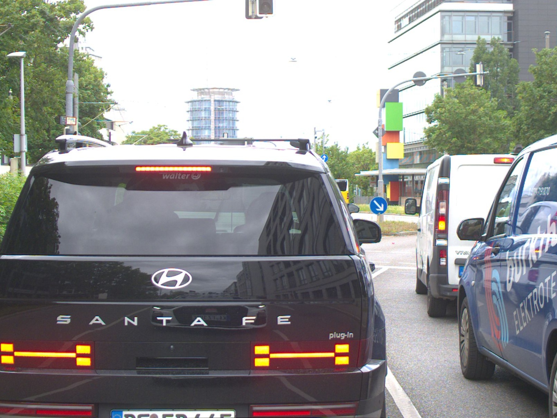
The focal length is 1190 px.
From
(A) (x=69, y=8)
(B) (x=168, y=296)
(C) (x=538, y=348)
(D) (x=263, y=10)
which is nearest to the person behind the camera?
(B) (x=168, y=296)

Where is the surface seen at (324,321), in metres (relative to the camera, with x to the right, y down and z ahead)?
(0.19, 0.47, 4.99)

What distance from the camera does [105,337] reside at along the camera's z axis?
15.9 ft

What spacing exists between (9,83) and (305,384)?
148 ft

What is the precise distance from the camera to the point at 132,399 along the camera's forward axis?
490 centimetres

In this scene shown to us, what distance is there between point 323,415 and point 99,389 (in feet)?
3.06

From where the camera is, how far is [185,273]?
4.85m

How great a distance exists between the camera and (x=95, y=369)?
4892mm

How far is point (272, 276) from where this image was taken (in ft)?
16.3

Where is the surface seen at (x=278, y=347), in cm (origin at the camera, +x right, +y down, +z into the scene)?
(0, 56, 488)

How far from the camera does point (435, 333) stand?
1261 cm

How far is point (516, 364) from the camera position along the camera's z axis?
7998mm

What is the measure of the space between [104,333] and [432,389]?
472 centimetres

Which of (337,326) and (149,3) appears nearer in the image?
(337,326)

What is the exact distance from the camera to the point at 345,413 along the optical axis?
499 cm

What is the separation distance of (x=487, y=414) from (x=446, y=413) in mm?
317

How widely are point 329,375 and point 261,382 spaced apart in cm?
31

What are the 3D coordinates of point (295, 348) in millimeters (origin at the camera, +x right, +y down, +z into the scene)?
(69, 559, 4831)

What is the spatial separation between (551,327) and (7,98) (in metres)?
45.6

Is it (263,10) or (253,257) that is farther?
(263,10)

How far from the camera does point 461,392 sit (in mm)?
9221

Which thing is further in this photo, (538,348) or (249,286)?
(538,348)

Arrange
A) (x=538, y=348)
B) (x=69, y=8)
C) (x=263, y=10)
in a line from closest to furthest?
(x=538, y=348)
(x=263, y=10)
(x=69, y=8)
